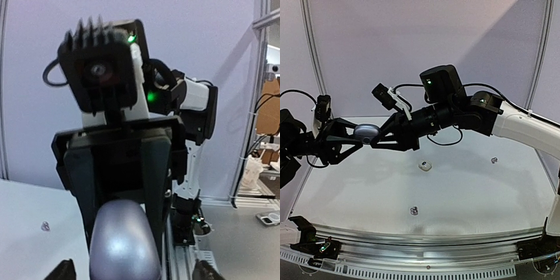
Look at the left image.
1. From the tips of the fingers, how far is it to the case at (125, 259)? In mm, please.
Roughly 27 mm.
